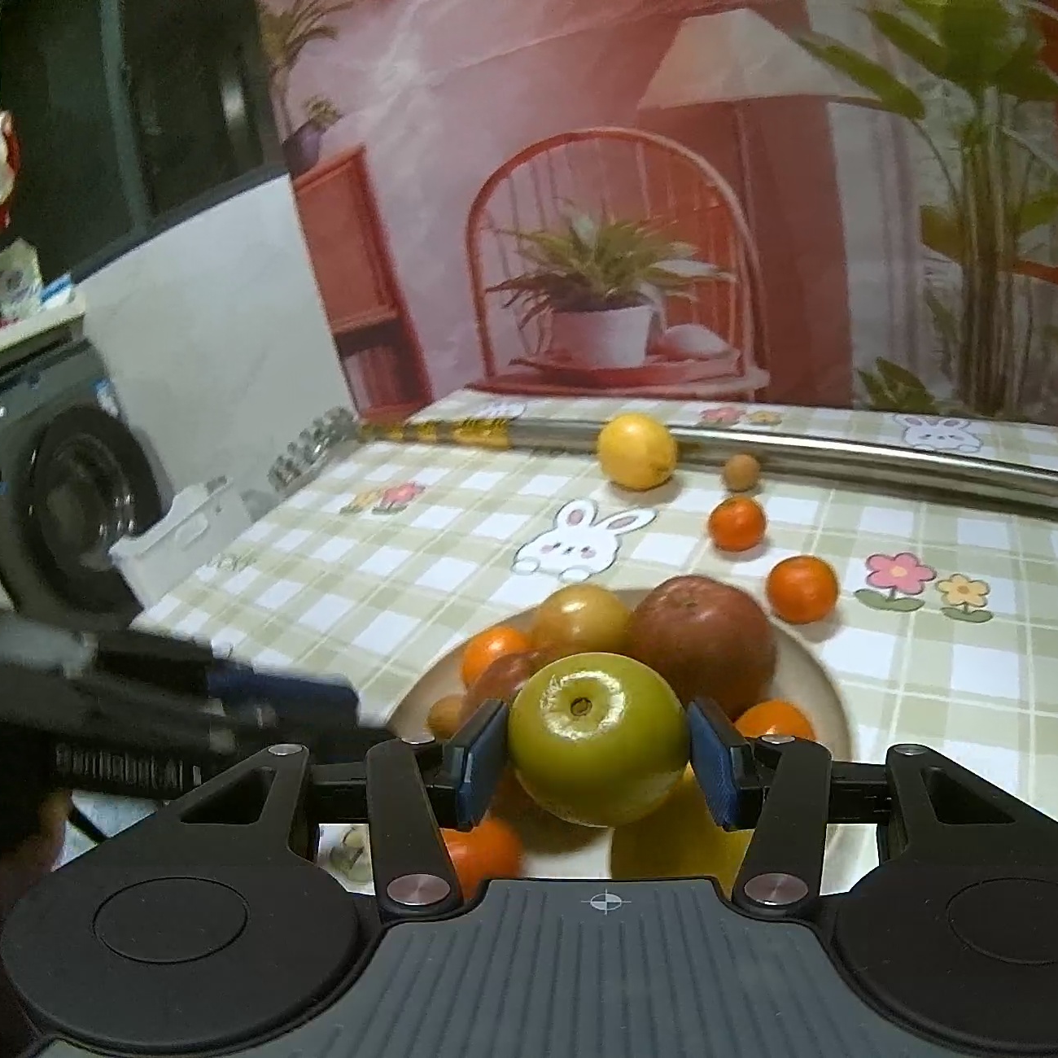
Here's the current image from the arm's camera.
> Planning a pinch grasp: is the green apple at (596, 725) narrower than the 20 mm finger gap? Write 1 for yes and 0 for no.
0
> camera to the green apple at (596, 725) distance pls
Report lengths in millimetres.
130 mm.
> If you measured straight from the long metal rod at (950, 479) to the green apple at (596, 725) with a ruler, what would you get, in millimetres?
337 mm.
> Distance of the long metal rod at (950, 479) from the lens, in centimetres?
35.5 cm.
